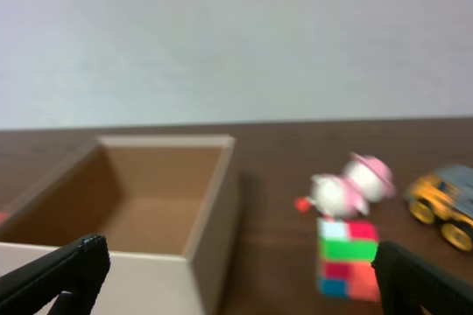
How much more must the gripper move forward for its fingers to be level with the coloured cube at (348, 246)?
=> Approx. 5.0in.
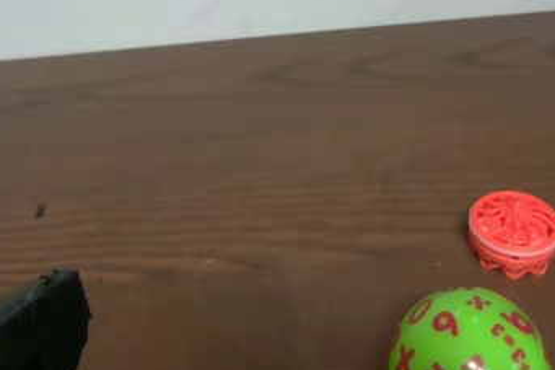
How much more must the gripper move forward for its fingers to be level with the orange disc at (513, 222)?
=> Approx. 6.9in.
